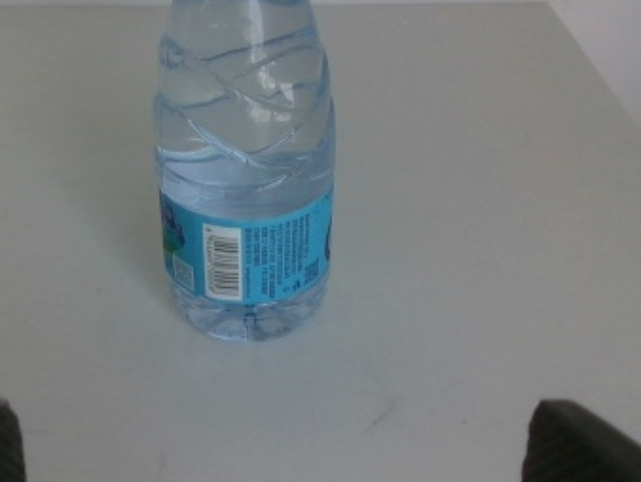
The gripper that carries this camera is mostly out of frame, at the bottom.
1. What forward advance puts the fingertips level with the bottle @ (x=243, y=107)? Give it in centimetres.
~16.7 cm
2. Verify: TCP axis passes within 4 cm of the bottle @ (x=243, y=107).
yes
